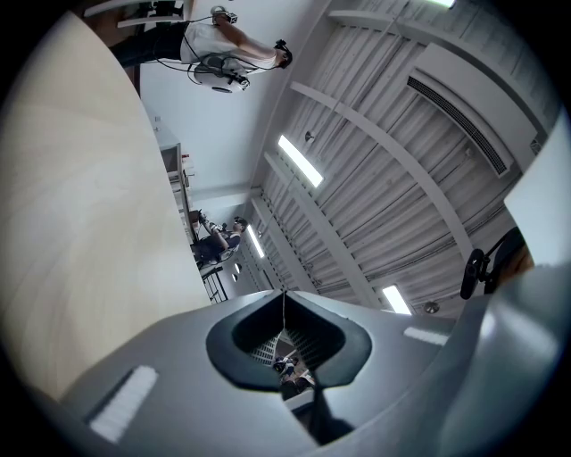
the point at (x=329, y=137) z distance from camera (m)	2.08
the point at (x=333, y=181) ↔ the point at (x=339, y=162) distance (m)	0.35
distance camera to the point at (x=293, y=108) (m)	2.49
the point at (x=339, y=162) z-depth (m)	2.10
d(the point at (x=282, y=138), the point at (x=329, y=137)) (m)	0.85
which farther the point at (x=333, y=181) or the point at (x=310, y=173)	point at (x=333, y=181)
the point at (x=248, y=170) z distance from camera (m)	3.57
